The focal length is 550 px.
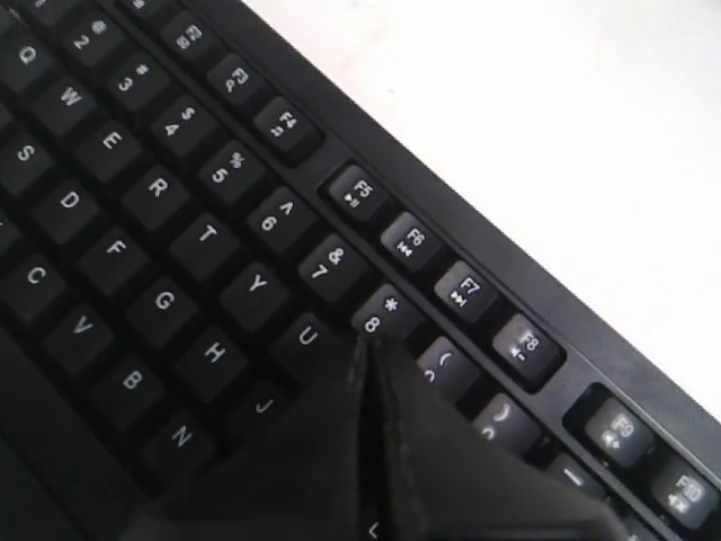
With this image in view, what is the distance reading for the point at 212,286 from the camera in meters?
0.144

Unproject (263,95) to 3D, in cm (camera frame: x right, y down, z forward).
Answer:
(-2.7, -4.3, 15.6)

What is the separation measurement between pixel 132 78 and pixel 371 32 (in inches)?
3.05

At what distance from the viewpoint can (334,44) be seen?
0.185 meters

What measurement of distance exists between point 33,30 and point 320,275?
0.367 feet

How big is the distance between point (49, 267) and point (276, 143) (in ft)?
0.221

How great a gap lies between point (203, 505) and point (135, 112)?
0.417 feet

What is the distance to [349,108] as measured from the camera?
0.157 metres

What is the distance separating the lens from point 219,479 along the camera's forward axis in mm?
62

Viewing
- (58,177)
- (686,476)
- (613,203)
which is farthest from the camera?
(613,203)

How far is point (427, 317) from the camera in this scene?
0.464ft

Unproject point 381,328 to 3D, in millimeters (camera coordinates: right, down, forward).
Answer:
(5, 20, 140)

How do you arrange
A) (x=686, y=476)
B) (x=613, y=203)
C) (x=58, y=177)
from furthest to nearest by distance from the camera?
(x=613, y=203)
(x=58, y=177)
(x=686, y=476)

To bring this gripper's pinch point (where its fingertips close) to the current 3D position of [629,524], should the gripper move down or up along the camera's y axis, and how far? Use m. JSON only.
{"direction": "down", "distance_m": 0.029}

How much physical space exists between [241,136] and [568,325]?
0.330ft

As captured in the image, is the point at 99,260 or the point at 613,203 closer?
the point at 99,260

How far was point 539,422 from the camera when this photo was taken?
5.35 inches

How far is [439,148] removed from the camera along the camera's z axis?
17.6 cm

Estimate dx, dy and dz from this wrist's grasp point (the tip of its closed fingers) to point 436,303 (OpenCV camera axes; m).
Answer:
(0.018, -0.019, 0.021)

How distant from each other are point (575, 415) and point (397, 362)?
0.199ft

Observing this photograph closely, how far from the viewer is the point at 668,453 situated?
13.2 cm

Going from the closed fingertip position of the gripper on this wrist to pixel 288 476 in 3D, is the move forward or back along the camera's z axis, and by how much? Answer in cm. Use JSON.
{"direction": "back", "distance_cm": 5.7}

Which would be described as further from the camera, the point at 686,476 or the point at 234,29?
the point at 234,29

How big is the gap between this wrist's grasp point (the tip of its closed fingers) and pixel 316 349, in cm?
2.4

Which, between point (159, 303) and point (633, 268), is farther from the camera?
point (633, 268)

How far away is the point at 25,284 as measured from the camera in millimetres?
145

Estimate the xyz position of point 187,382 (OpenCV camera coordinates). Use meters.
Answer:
(-0.043, 0.033, 0.139)
